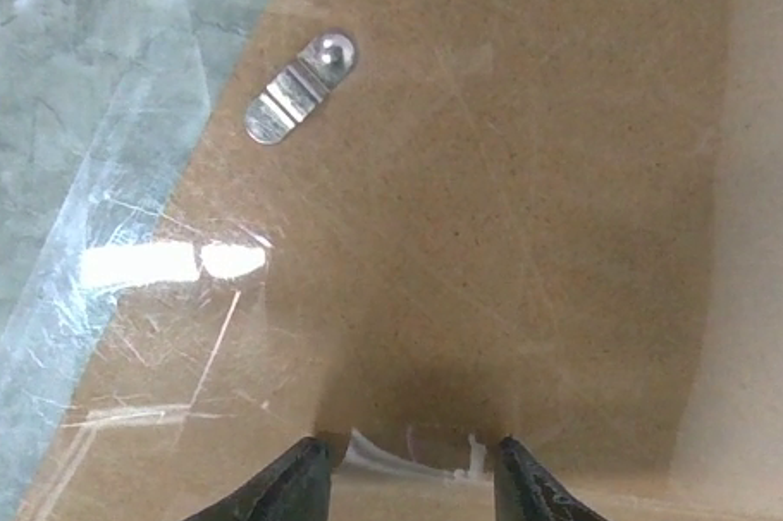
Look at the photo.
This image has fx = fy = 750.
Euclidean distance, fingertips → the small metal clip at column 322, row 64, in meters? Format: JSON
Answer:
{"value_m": 0.073}
